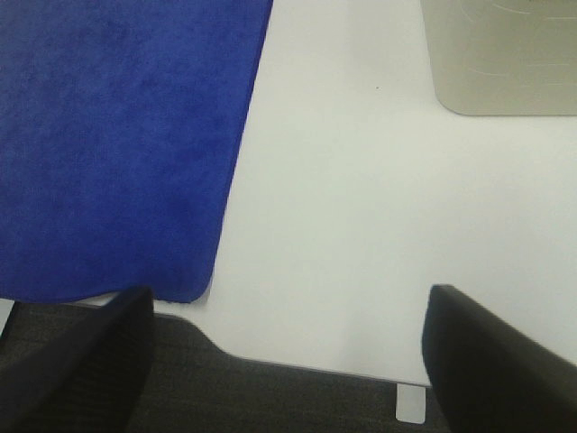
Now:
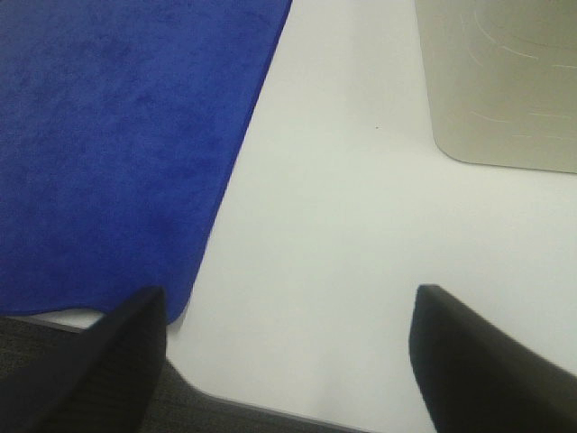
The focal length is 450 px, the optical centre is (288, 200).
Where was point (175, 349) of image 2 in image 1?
[204, 320]
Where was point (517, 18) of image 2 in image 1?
out of view
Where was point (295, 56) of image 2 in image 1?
[290, 19]
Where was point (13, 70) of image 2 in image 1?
[20, 66]
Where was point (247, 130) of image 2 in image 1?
[250, 104]
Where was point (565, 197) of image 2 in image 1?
[569, 141]
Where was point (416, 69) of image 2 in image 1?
[415, 20]
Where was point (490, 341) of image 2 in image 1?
on the gripper
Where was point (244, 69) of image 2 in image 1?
[241, 40]
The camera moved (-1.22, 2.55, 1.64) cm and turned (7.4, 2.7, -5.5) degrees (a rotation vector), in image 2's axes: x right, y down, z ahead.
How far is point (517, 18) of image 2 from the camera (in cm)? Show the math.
Same point in image 1: out of view, so can't triangulate
Depth by eye: about 27.8 cm
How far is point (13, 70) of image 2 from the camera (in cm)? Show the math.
Same point in image 1: (20, 66)
Lens distortion: small
With the camera's turn undone = (20, 66) rotated by (-7.4, -2.7, 5.5) degrees = (11, 99)
Parallax in y = 99 - 70 = 29 px
Pixels from centre = 99 - 200 = -101 px
Depth = (focal length * move down - pixels from centre * move ahead) / parallax = (450 * 2.55 - (-101) * 1.64) / 29 = (1147.5 - (-165.64)) / 29 = 1313.14 / 29 = 45.3 cm
